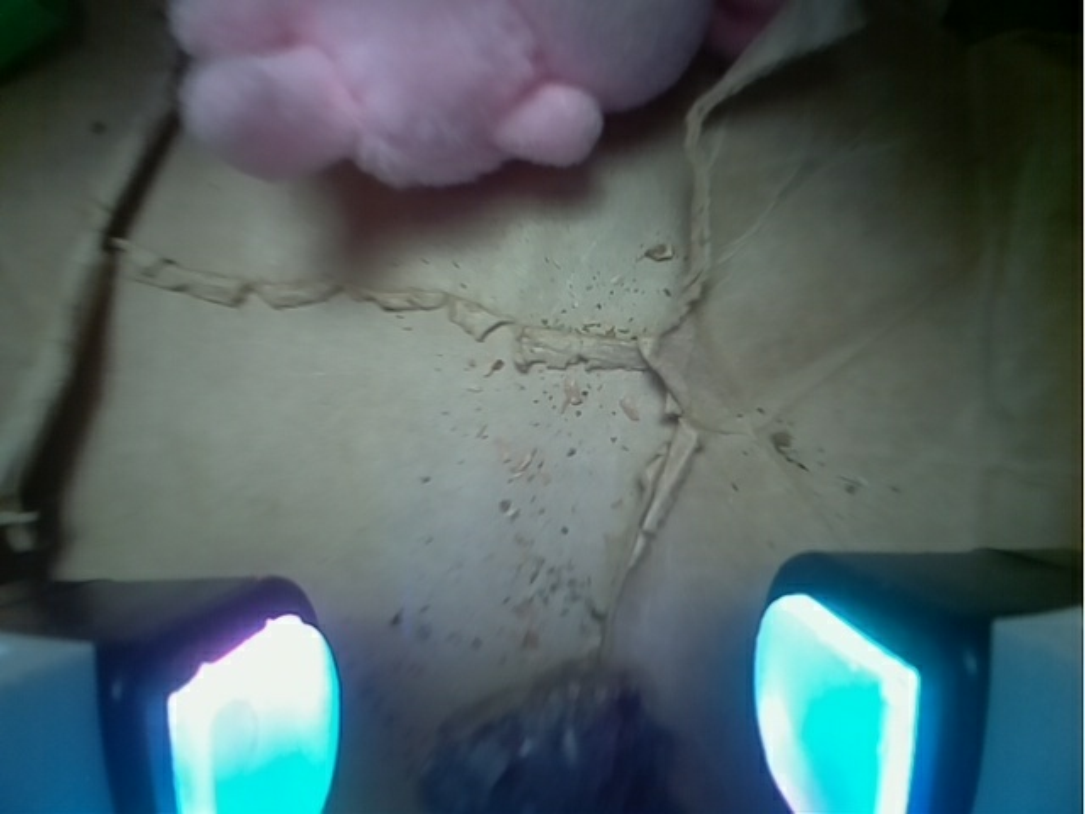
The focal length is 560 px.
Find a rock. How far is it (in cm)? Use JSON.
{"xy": [550, 763], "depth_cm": 8.6}
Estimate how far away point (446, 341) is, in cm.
10.0
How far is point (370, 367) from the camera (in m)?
0.100
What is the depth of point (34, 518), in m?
0.090
